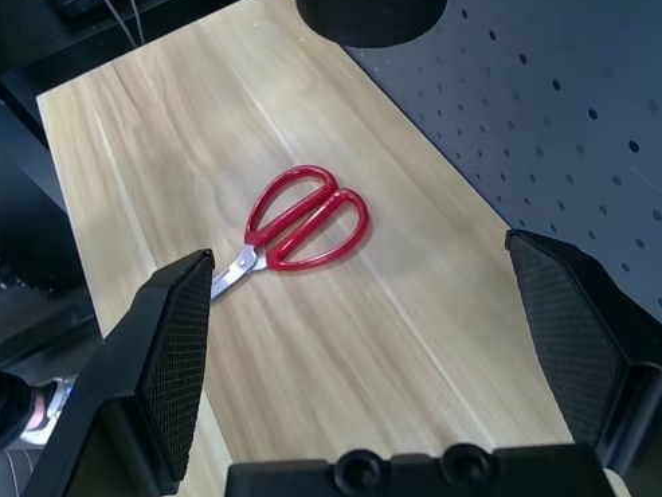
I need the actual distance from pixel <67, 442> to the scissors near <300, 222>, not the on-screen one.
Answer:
The Euclidean distance from pixel <67, 442> to the scissors near <300, 222> measures 33.6 centimetres.
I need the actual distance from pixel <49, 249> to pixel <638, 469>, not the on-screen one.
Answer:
The Euclidean distance from pixel <49, 249> to pixel <638, 469> measures 115.7 centimetres.
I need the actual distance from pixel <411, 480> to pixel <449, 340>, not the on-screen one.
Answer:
The Euclidean distance from pixel <411, 480> to pixel <449, 340> measures 28.5 centimetres.
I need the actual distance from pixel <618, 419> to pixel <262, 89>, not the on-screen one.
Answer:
The Euclidean distance from pixel <618, 419> to pixel <262, 89> measures 45.5 centimetres.
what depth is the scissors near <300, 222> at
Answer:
The depth of the scissors near <300, 222> is 40.7 centimetres.
